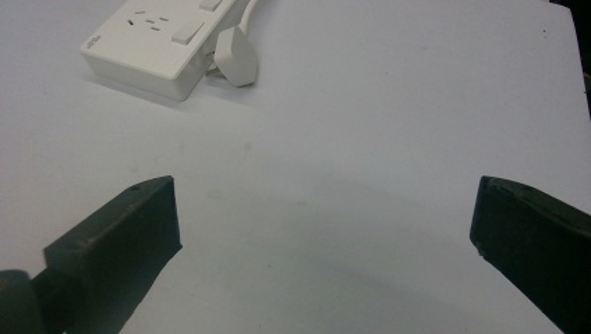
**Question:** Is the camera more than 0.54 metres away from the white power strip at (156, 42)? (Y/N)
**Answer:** N

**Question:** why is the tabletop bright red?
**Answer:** the tabletop isn't red, it's a pale whitish grey.

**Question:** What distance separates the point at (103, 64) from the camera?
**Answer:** Roughly 0.23 metres.

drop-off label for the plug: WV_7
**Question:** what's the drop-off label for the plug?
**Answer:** the drop-off label for the plug is WV_7.

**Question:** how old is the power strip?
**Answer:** i can't tell its age from a photo.

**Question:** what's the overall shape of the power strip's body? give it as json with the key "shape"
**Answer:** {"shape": "rectangular box"}

